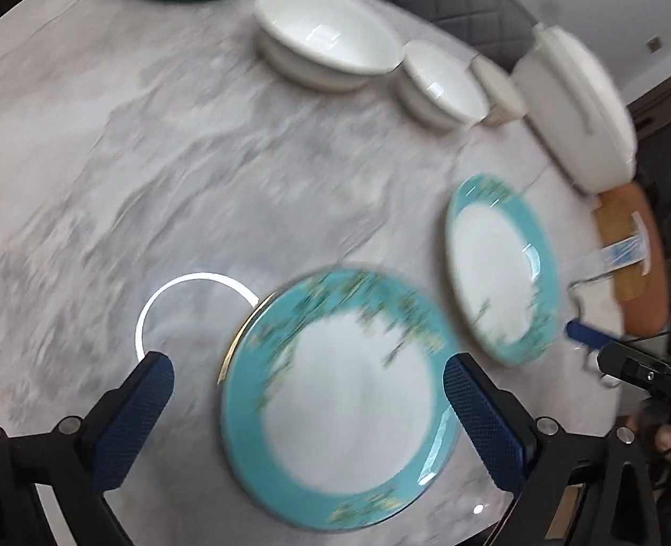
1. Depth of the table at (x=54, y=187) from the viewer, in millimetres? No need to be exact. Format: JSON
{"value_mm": 163}
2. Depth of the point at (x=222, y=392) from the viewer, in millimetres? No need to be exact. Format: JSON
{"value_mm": 204}
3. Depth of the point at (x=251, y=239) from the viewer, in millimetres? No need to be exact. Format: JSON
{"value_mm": 233}
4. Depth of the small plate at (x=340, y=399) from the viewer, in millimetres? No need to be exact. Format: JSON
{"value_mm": 227}
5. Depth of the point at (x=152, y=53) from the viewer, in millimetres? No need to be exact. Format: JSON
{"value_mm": 218}
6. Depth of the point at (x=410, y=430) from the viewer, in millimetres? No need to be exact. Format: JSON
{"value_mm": 246}
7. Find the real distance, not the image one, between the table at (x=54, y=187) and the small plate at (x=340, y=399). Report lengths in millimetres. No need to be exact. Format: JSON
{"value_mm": 264}
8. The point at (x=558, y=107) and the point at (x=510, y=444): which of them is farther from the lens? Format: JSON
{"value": "point at (x=558, y=107)"}
